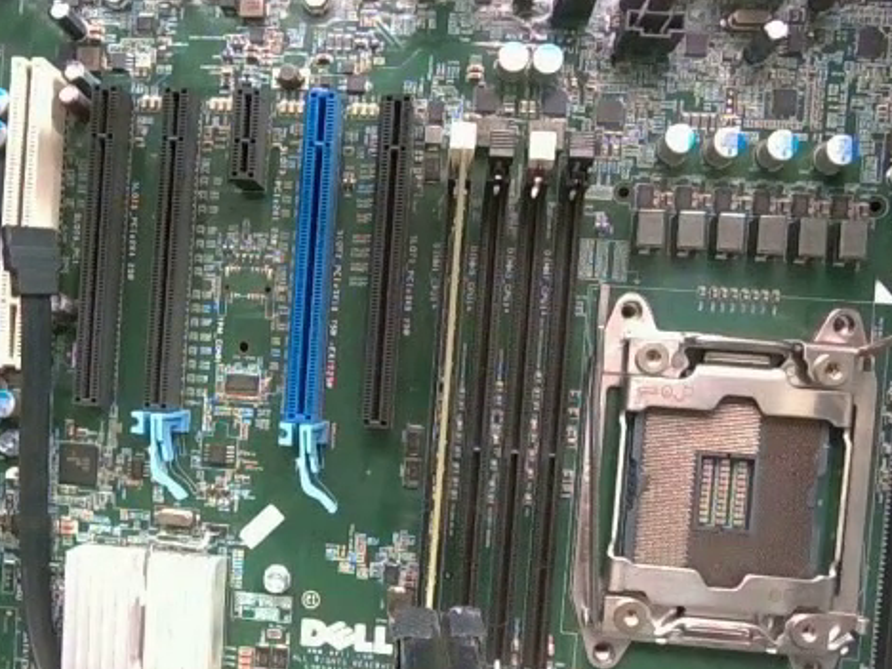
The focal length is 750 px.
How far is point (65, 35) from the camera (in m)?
0.217
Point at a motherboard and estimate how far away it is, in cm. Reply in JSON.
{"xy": [490, 263], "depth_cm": 20.7}
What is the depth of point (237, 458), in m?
0.216
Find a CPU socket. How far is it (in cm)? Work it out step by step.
Location: (732, 441)
Edges: (715, 647), (737, 337)
Apparent size = √((737 - 715)² + (647 - 337)²) = 311 px
True size ≈ 8.4 cm
Depth = focal length × true size / apparent size = 750 × 8.4 / 311 = 20.3 cm
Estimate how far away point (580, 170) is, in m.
0.192
